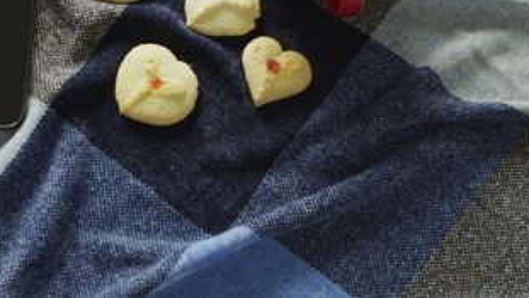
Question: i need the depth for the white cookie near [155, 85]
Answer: 852 millimeters.

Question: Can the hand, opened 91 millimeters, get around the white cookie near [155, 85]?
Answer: Yes.

